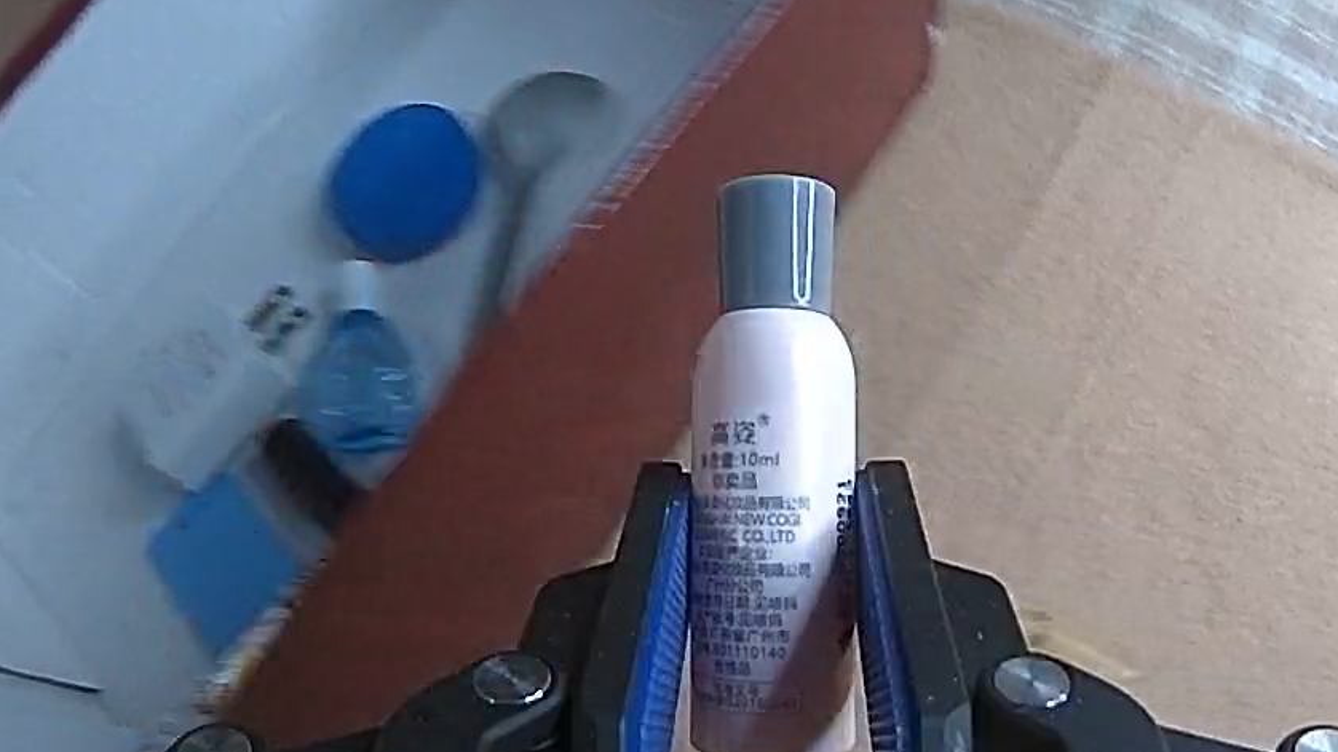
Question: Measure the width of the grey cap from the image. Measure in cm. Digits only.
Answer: 1.4

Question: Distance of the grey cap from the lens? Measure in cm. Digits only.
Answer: 12.2

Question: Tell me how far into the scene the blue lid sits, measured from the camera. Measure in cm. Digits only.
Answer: 27.6

